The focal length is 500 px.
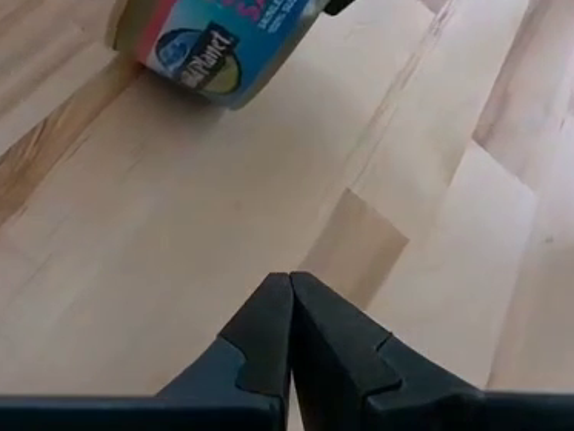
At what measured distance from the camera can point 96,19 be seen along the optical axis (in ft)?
0.557

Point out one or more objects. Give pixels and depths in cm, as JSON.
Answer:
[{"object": "tin", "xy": [230, 5], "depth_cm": 12.6}]

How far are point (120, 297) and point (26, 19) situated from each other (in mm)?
99

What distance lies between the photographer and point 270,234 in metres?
0.170

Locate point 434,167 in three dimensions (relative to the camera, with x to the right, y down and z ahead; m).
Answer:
(0.062, -0.021, 0.217)

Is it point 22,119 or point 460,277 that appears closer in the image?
point 22,119

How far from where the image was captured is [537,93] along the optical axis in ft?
0.894

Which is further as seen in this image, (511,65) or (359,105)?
(511,65)

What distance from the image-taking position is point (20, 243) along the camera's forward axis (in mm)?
134

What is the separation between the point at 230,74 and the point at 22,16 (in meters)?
0.079

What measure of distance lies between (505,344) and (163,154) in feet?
0.484

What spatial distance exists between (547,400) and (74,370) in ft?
0.400

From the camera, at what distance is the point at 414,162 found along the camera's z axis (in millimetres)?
213

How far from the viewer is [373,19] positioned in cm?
23.6

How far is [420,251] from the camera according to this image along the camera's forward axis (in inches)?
7.74

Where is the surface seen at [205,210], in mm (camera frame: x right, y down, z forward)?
(-27, -2, 163)

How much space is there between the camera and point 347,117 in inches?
8.09

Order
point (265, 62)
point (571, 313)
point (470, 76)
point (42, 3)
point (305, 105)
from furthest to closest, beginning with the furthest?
point (470, 76), point (571, 313), point (305, 105), point (42, 3), point (265, 62)
